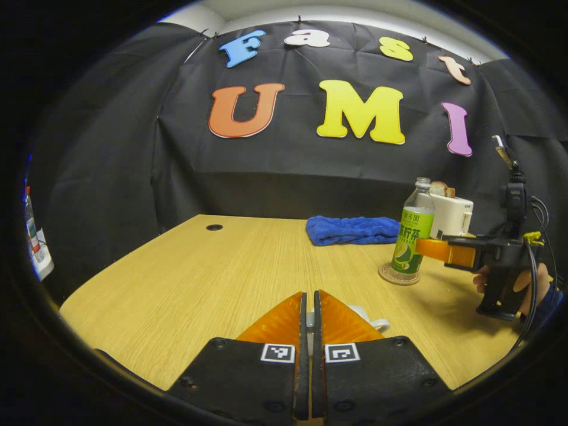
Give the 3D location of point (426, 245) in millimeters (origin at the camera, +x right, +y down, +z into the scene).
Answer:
(207, 55, 216)

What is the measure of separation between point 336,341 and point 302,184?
0.616m

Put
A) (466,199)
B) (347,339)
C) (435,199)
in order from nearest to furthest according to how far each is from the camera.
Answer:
(347,339), (435,199), (466,199)

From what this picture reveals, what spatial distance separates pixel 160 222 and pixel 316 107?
2.805 ft

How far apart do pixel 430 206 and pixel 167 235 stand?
2.103ft

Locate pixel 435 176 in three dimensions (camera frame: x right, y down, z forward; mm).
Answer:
(598, -175, 564)

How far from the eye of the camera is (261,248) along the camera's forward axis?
0.448 meters

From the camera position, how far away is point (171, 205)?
74.0cm

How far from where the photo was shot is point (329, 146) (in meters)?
0.624

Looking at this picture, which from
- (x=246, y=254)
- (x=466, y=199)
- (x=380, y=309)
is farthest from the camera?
(x=466, y=199)

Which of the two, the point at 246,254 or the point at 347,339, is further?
the point at 246,254

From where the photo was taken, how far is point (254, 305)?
238 millimetres

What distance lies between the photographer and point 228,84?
0.629 m

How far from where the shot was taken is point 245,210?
0.713 m

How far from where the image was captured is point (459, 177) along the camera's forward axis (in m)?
0.532

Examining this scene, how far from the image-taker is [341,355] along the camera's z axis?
57mm

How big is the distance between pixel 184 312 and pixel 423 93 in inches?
42.70

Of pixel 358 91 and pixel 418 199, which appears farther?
pixel 358 91

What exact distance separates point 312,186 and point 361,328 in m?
0.602

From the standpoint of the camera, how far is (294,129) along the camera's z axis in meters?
0.632

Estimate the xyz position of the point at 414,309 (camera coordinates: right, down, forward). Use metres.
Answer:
(0.188, 0.166, 0.196)

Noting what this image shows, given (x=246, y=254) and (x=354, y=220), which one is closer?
(x=246, y=254)

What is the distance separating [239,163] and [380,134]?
1.765 ft
